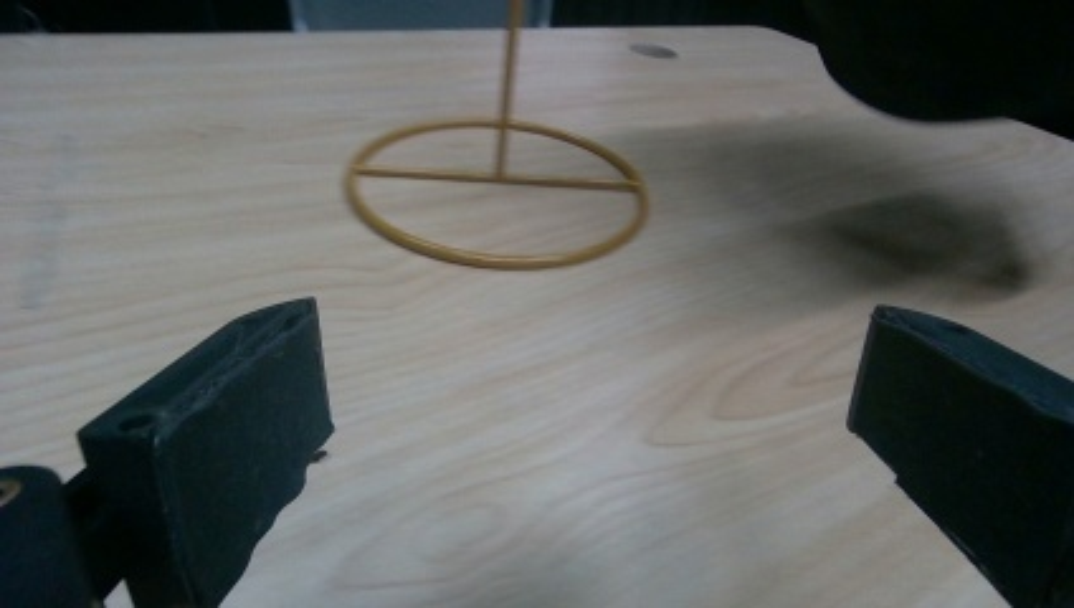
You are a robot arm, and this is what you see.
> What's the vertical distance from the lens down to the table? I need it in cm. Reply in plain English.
The camera is at 14.1 cm.
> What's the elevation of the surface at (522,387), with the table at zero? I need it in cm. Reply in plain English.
Its height is 0.0 cm.
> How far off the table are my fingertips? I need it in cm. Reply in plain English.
The drop is 6.5 cm.
